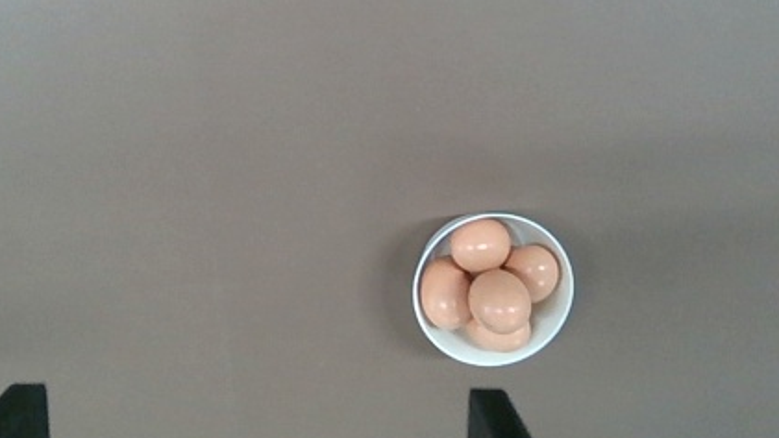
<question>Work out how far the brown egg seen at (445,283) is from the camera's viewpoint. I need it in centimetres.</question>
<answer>52.2</answer>
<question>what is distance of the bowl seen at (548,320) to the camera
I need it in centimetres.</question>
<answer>53.1</answer>
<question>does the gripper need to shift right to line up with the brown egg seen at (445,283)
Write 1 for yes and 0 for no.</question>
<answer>1</answer>
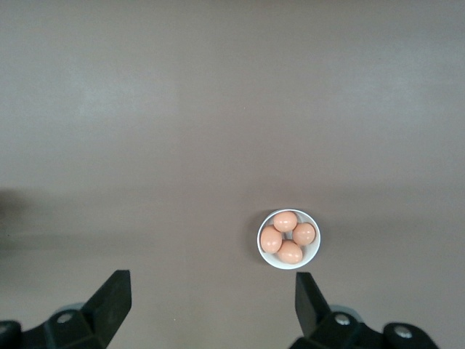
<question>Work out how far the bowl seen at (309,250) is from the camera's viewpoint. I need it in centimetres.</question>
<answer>53.4</answer>
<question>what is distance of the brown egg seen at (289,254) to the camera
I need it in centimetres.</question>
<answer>51.7</answer>
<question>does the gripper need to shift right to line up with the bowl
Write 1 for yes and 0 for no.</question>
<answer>1</answer>
